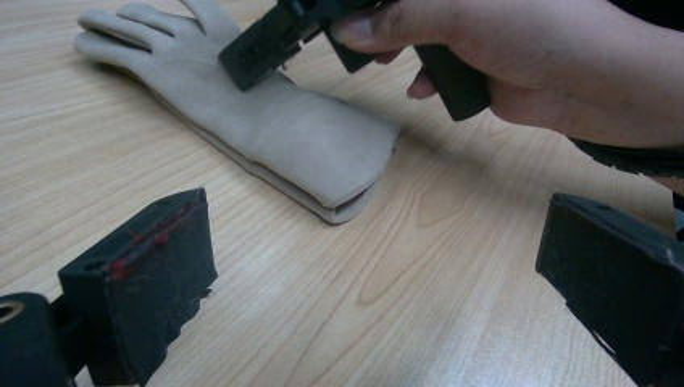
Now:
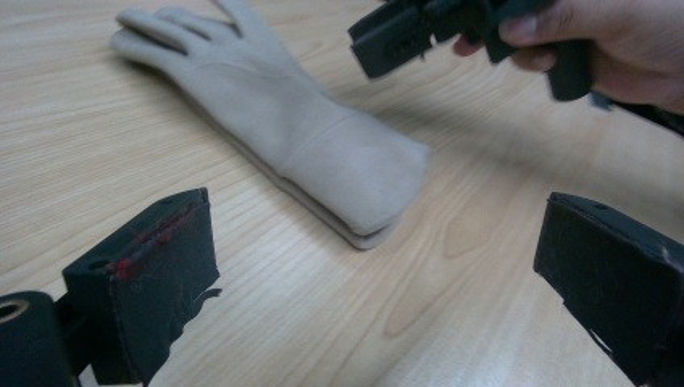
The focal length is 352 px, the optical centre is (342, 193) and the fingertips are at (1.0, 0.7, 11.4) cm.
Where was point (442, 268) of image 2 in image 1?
[416, 237]
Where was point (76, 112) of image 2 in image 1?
[43, 115]
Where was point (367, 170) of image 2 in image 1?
[333, 145]
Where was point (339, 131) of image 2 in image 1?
[303, 111]
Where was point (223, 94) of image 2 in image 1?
[190, 88]
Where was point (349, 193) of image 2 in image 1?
[317, 170]
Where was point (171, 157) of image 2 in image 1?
[141, 151]
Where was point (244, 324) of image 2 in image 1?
[217, 302]
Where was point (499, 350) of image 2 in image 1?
[474, 309]
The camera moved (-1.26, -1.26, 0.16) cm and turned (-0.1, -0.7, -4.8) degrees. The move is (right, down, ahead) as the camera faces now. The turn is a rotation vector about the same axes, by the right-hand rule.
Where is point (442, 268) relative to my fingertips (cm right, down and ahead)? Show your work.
Same point in image 1: (416, 237)
Lens distortion: small
Without the rotation = (416, 237) rotated by (0.1, 0.7, 4.8) degrees = (417, 243)
Shift in x = 417 − 442 = -25 px
Pixels from centre = 417 − 342 = 75 px
Depth = (focal length × move right − pixels from centre × move ahead) / shift = (352 × (-1.26) − 75 × 0.16) / (-25) = (-443.52 − 12) / (-25) = -455.52 / (-25) = 18.2 cm
Right of the camera = (x − centre x) × depth / focal length = (442 − 342) × 18.2 / 352 = 5.2 cm
Down from the camera = (y − centre y) × depth / focal length = (268 − 193) × 18.2 / 352 = 3.9 cm
Offset = (right, down, depth) − fingertips = (5.2, 3.9, 18.2) − (1.0, 0.7, 11.4) = (4.2, 3.2, 6.8) cm
Would the fingertips close on that exact spot? no
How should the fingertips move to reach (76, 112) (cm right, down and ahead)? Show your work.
Same point in image 1: (43, 115)
Lens distortion: small
Without the rotation = (43, 115) rotated by (0.1, 0.7, 4.8) degrees = (58, 91)
Shift in y = 91 − 112 = -21 px
Pixels from centre = 91 − 193 = -102 px
Depth = (focal length × move down − pixels from centre × move ahead) / shift = (352 × (-1.26) − (-102) × 0.16) / (-21) = (-443.52 − (-16.32)) / (-21) = -427.2 / (-21) = 20.3 cm
Right of the camera ≈ -15.5 cm
Down from the camera ≈ -4.8 cm
Offset = (right, down, depth) − fingertips = (-15.5, -4.8, 20.3) − (1.0, 0.7, 11.4) = (-16.5, -5.5, 8.9) cm
Would the fingertips close on that exact spot? no
